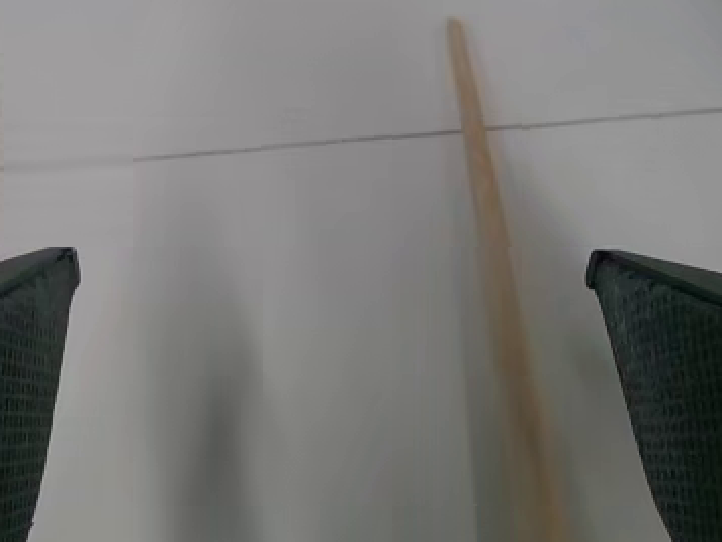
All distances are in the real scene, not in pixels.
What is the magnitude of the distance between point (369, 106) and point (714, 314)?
153 mm

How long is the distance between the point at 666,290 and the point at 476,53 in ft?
0.520

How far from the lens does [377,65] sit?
23.2 cm

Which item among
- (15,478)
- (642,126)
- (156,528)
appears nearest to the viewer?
(15,478)

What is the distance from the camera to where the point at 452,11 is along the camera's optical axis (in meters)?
0.249

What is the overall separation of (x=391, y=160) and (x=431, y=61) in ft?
0.134

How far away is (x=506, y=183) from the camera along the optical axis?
0.206 meters

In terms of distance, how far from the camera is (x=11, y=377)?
7.5cm

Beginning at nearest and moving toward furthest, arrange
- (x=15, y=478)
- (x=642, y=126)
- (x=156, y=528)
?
(x=15, y=478) → (x=156, y=528) → (x=642, y=126)

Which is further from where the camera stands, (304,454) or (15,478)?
(304,454)

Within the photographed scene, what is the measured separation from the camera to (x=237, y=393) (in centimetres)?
17.4

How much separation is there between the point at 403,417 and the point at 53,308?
9.4cm

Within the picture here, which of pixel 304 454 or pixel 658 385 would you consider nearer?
pixel 658 385

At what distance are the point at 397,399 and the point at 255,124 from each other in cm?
8.9

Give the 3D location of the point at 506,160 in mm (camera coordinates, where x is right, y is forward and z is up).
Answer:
(37, 211, 29)

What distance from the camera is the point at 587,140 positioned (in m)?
0.216

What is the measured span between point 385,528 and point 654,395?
78 mm

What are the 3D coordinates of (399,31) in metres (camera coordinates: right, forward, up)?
(0.012, 0.242, 0.074)

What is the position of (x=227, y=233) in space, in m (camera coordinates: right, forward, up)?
(-0.034, 0.197, 0.009)

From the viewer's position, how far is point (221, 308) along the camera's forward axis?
0.186m

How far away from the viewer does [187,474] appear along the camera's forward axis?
163mm

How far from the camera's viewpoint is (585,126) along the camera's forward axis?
219mm

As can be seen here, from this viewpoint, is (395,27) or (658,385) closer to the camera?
(658,385)
